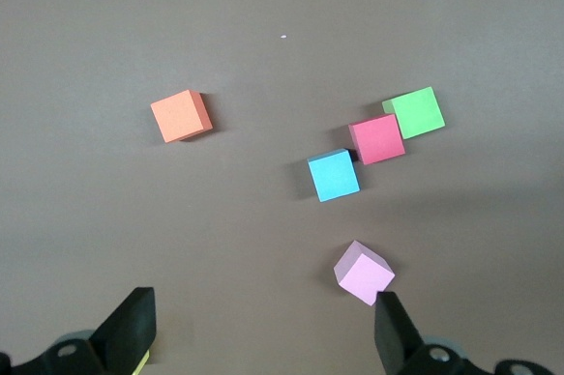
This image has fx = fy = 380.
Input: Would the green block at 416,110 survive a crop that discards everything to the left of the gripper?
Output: Yes.
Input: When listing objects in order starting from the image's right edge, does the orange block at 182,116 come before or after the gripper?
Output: After.
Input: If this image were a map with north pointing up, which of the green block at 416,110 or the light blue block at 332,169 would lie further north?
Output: The green block.
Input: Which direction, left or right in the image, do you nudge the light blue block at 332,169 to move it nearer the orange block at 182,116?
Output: Left.
